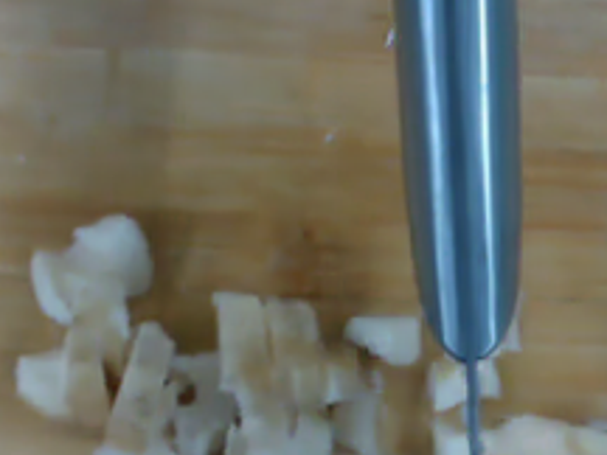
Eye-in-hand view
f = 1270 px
Along the camera's viewing axis, the spot at pixel <361, 450> is 32.7 centimeters out.
The spot at pixel <77, 113> appears at a camera distance of 34.0 centimeters.
In camera coordinates, the spot at pixel <299, 124> has a depth of 33.2 centimeters.
The spot at pixel <290, 203> sits 33.4 centimeters from the camera.
Seen from the camera, the spot at pixel <231, 231> lies at a depth of 33.6 centimeters.
The spot at pixel <271, 124> appears at a camera distance of 33.3 centimeters.
